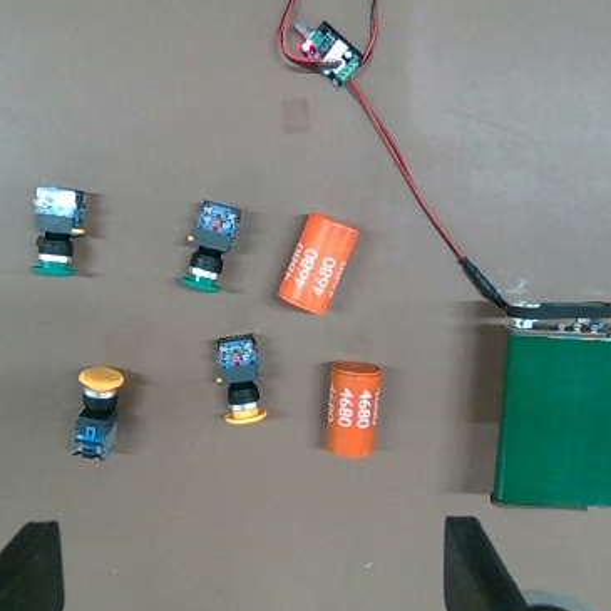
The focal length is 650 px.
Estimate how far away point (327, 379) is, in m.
0.62
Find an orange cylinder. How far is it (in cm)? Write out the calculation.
Pixel: (323, 248)
Opposite edges: (301, 306), (335, 221)
Size in the image = √((335 - 301)² + (306 - 221)²) = 92 px
Physical size ≈ 8.0 cm
Depth = focal length × physical size / size in the image = 650 × 8.0 / 92 = 56.5 cm
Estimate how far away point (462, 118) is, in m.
0.58
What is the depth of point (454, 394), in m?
0.62
